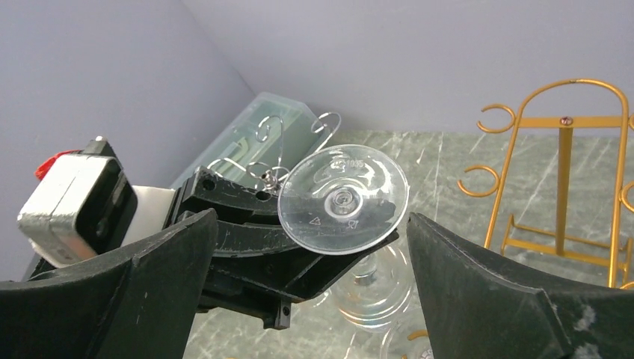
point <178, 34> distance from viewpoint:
32in
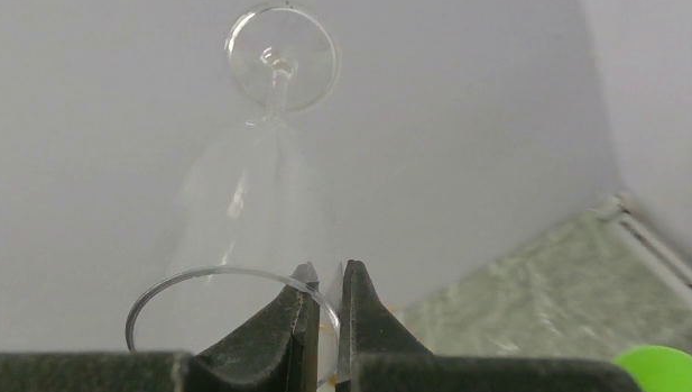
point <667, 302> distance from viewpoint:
23in
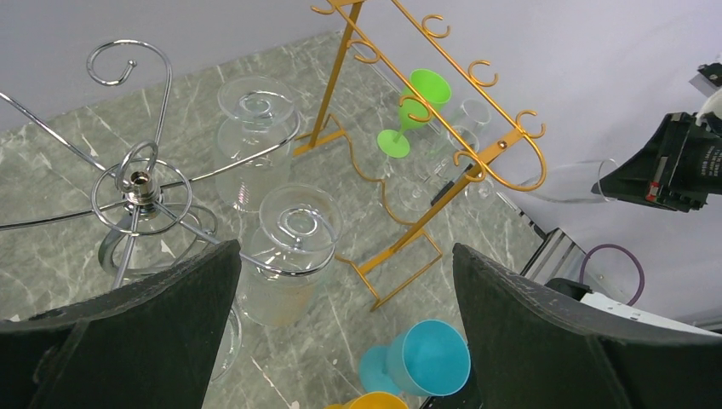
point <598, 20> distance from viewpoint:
23in
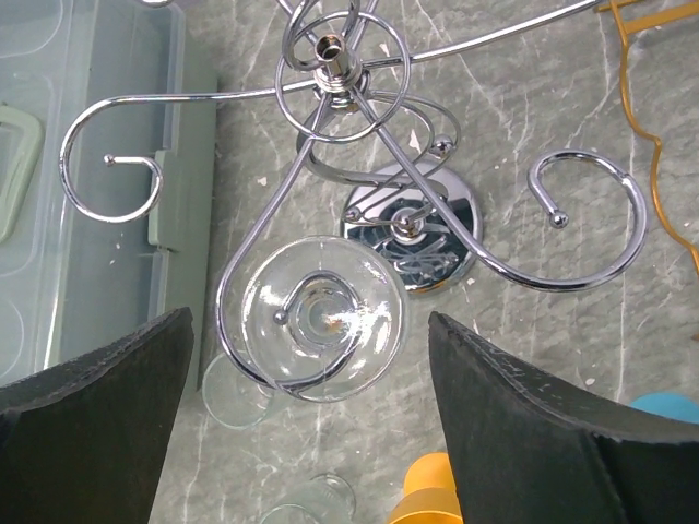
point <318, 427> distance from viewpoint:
20in
